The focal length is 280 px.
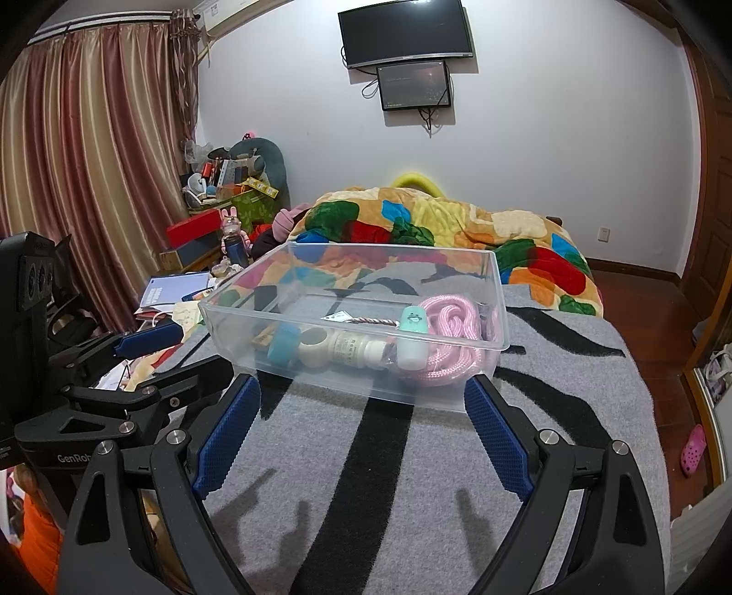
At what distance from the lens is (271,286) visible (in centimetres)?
32.9

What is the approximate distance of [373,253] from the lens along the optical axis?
319 mm

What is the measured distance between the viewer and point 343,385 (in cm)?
22.2

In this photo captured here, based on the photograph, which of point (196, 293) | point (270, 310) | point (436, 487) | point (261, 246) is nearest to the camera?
point (436, 487)

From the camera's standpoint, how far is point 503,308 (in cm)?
18.1

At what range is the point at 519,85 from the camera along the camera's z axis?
102.2 centimetres

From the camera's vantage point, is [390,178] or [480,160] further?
[390,178]

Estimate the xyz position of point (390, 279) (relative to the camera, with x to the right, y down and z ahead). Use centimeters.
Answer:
(3.7, -2.9, 33.1)

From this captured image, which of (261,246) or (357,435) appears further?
(261,246)

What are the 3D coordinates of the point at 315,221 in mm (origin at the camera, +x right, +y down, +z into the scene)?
(-128, -238, 788)

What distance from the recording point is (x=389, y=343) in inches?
7.08

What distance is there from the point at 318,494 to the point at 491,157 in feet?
5.696

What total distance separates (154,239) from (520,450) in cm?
201.6

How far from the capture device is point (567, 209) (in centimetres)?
133.0

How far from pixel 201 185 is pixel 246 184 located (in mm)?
409

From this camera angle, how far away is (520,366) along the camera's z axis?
0.730ft

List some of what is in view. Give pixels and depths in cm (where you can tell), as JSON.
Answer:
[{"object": "clear plastic bin", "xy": [497, 293]}, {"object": "pink rope", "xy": [453, 339]}, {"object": "teal tape roll", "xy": [282, 344], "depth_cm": 22.0}, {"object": "colourful quilt", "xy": [435, 224], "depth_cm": 82.2}, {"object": "mint handle", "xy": [412, 339], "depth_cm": 16.9}, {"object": "white bottle", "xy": [355, 350], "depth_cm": 19.5}]

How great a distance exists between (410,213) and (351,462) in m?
0.784
